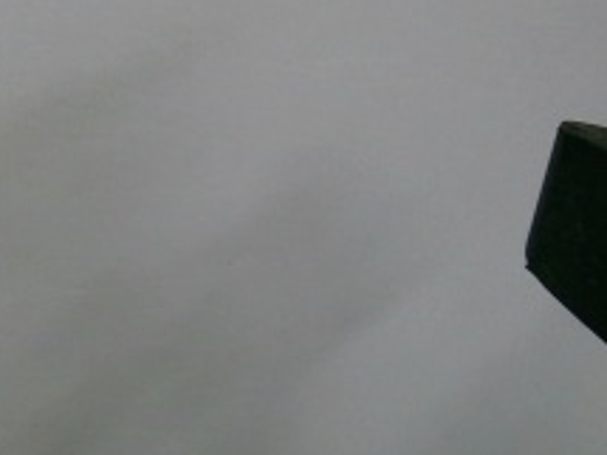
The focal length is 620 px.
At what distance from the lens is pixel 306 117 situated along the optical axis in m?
0.194

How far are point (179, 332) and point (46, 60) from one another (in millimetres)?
98

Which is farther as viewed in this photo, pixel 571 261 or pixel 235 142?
pixel 235 142

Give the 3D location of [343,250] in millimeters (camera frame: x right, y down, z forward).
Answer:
(10, 6, 178)

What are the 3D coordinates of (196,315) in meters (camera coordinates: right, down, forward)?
(-0.029, 0.023, 0.162)

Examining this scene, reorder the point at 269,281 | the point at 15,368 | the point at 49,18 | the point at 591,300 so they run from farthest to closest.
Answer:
1. the point at 49,18
2. the point at 269,281
3. the point at 15,368
4. the point at 591,300

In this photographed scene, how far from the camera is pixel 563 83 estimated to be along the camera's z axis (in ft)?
0.716

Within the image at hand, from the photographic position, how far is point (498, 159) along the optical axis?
201mm

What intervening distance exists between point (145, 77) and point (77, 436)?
109 millimetres

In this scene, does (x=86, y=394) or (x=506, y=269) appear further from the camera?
(x=506, y=269)

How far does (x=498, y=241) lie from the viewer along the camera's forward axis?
0.189 metres

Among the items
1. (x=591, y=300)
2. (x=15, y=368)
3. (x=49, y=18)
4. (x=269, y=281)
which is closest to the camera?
(x=591, y=300)

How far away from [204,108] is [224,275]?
0.055 metres

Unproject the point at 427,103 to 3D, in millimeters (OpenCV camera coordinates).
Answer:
(39, -40, 205)

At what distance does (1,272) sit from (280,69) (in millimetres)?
107

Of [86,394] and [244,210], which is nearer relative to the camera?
[86,394]

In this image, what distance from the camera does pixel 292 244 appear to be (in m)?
0.176

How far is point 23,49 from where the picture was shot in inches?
7.26

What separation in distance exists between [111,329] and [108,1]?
0.114m

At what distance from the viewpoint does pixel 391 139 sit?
197mm

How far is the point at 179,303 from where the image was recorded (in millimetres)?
162

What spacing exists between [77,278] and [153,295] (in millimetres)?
21

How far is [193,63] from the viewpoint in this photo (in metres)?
0.194
